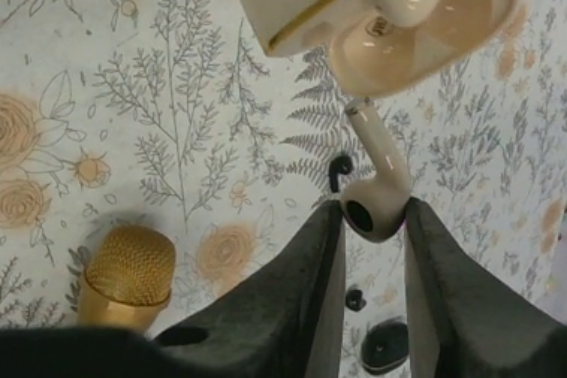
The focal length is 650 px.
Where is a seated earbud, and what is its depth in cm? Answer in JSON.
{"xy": [373, 197], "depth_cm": 13.5}
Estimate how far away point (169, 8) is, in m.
0.347
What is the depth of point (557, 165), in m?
0.729
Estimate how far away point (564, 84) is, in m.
0.678
